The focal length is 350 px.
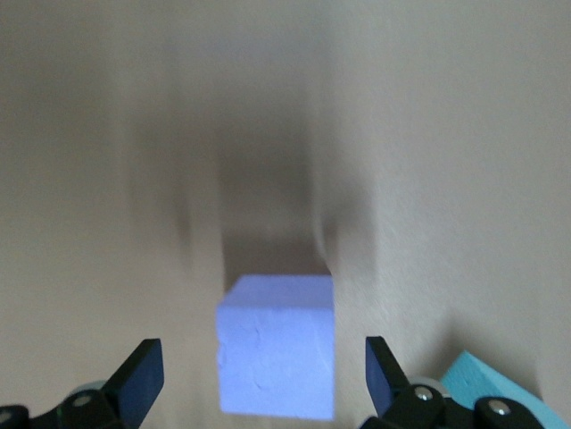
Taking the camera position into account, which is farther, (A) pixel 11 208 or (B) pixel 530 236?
(A) pixel 11 208

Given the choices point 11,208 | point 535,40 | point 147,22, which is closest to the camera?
point 535,40

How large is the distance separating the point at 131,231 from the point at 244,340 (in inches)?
4.66

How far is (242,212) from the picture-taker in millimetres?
224

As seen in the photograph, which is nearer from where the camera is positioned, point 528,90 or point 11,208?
point 528,90

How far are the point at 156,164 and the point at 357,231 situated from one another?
13.8 cm

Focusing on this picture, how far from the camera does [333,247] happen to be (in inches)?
8.68

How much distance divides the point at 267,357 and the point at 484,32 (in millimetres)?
218

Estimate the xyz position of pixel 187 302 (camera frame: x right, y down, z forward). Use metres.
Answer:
(-0.068, 0.059, 0.233)

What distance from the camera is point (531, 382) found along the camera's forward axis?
0.217 metres

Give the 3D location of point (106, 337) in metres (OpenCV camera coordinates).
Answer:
(-0.128, 0.086, 0.242)

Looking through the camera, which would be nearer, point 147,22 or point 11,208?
point 147,22

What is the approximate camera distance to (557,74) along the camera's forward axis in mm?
198

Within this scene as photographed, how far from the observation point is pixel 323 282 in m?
0.208

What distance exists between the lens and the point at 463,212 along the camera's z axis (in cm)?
21.1

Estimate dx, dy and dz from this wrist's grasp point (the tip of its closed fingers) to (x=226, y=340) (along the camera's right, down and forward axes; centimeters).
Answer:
(-1.9, 0.0, 0.3)

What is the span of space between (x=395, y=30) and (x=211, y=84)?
0.117 meters

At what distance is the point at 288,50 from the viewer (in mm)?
212

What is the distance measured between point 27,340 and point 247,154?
0.692ft

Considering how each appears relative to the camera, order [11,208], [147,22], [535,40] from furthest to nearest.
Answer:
[11,208]
[147,22]
[535,40]

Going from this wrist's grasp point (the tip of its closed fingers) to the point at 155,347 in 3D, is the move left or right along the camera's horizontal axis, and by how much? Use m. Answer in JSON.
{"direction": "left", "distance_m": 0.043}

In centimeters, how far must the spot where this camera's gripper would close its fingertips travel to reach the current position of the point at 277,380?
2.0

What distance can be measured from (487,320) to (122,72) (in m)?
0.282

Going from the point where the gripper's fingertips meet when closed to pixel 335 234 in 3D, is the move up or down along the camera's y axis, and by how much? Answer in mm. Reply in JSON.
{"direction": "up", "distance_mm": 48}

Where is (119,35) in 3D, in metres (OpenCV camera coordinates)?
(-0.109, -0.117, 0.221)

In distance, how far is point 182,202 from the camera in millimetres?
227

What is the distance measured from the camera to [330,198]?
218 millimetres
